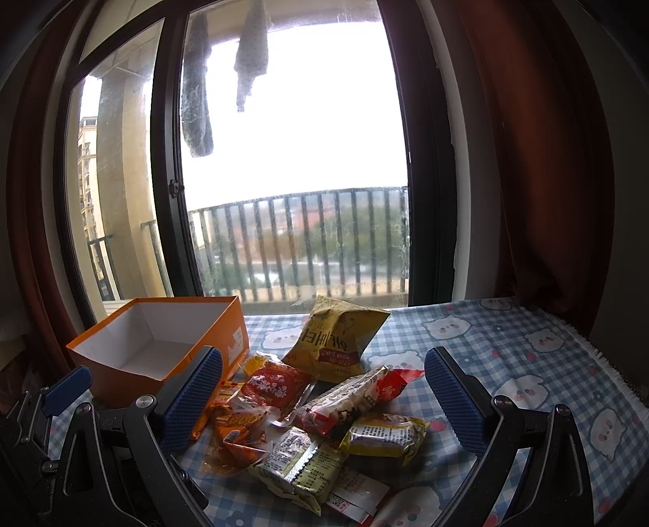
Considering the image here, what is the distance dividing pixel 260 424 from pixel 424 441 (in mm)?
203

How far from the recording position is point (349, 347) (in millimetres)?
375

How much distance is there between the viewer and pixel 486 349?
0.373 m

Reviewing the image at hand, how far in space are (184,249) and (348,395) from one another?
2.355 feet

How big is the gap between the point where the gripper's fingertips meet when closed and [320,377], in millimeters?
262

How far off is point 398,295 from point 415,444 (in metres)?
0.614

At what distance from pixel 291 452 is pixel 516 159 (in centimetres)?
66.0

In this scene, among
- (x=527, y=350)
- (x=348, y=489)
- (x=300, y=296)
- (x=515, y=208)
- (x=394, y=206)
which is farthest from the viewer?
(x=300, y=296)

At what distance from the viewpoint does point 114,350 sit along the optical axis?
1.250ft

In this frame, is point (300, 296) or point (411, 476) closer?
point (411, 476)

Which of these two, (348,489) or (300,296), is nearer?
(348,489)

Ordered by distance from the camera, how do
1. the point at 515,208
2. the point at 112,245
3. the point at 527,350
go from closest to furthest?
the point at 527,350
the point at 515,208
the point at 112,245

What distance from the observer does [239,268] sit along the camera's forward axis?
0.803 metres

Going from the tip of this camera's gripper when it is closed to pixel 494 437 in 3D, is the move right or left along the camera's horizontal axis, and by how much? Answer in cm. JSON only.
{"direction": "right", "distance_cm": 4.8}

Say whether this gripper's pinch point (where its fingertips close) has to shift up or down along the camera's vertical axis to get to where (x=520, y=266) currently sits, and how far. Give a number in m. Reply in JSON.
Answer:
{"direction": "up", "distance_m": 0.063}

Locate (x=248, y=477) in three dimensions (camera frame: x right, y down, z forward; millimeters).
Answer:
(-86, 228, 210)

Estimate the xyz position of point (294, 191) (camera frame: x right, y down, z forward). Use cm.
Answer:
(-8.3, -25.7, 70.7)

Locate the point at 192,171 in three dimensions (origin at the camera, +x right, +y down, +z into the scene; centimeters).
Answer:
(-42.5, -35.0, 68.6)

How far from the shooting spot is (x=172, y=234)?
2.240ft

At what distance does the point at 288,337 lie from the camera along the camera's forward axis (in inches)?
19.99

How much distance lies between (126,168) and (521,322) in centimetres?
289.8

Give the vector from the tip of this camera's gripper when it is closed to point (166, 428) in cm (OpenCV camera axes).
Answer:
(-5.0, 1.1, -7.3)

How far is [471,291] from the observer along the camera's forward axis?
0.594 metres

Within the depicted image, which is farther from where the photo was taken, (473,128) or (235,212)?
(235,212)

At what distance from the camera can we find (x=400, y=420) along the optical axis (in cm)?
24.8

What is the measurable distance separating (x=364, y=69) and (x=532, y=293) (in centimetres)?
76.6

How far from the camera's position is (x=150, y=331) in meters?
0.499
